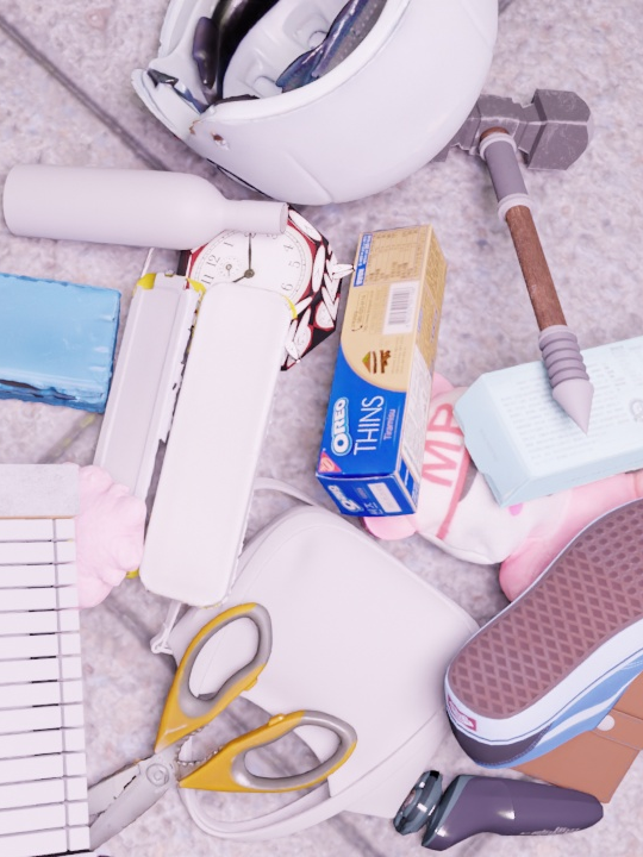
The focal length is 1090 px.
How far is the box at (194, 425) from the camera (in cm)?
71.9
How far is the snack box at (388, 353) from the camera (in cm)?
74.0
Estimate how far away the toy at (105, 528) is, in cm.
69.7
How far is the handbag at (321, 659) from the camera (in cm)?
73.5
